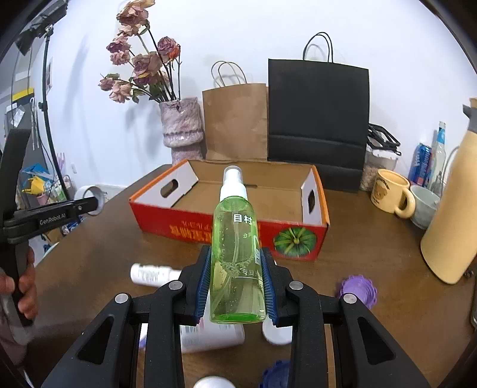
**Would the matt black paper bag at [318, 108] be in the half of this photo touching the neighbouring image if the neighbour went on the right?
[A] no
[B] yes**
B

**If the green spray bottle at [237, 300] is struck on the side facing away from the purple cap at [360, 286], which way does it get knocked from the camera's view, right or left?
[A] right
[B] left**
A

